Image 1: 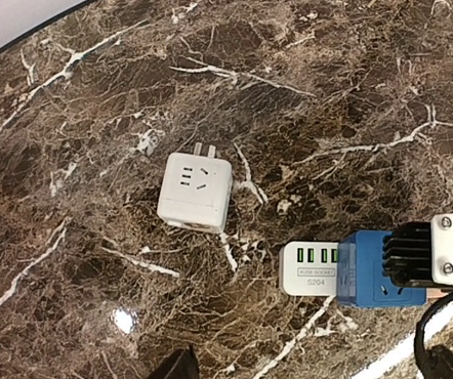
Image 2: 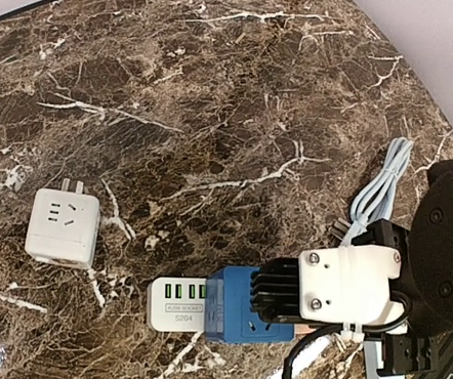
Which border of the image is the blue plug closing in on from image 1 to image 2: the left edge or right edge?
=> left edge
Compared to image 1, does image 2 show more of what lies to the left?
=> no
